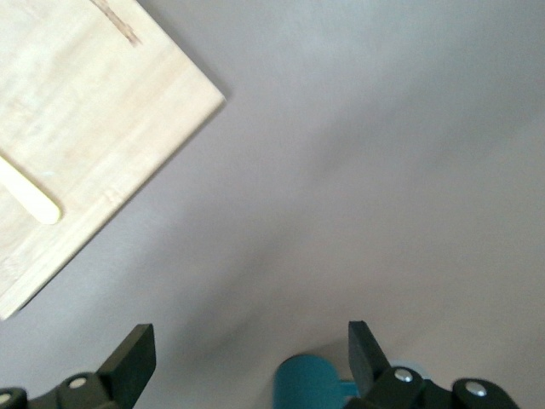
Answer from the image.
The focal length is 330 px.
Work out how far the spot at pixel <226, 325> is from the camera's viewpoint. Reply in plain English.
From where the picture was taken, the spot at pixel <226, 325> is about 13.7 inches away.
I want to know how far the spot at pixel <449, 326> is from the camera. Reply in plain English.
The spot at pixel <449, 326> has a depth from the camera of 14.1 inches.
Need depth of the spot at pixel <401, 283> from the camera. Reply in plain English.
In this image, the depth of the spot at pixel <401, 283> is roughly 13.7 inches.
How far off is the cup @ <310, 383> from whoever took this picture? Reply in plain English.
From where the picture was taken, the cup @ <310, 383> is about 12.3 inches away.
